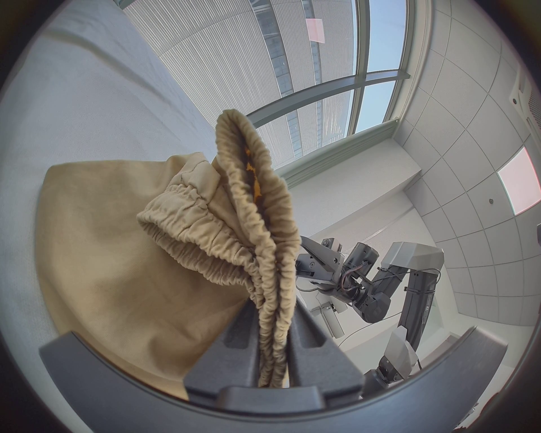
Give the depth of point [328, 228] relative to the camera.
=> Looks like 2.00 m.
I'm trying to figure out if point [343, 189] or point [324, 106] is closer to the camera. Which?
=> The closer one is point [324, 106].
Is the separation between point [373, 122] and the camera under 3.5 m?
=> Yep.
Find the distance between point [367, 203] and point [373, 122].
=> Looks like 1.36 m.
